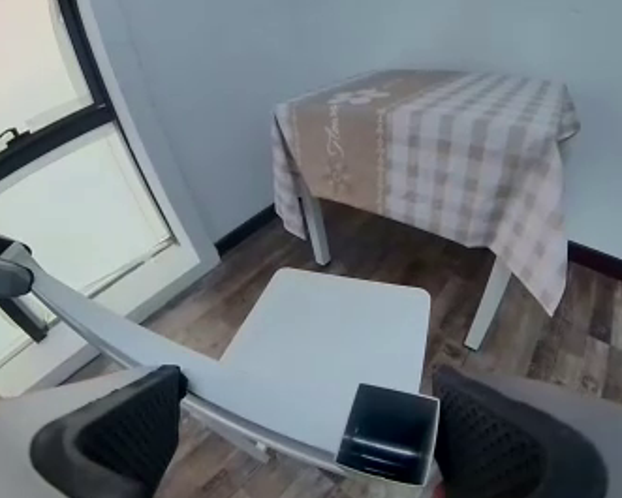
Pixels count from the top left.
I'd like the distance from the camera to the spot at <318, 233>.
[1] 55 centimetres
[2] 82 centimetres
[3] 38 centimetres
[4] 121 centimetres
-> 4
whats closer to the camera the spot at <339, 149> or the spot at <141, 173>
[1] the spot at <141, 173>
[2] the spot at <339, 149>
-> 2
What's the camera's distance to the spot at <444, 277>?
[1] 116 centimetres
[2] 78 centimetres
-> 1
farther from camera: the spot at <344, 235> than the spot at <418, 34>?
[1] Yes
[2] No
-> 1
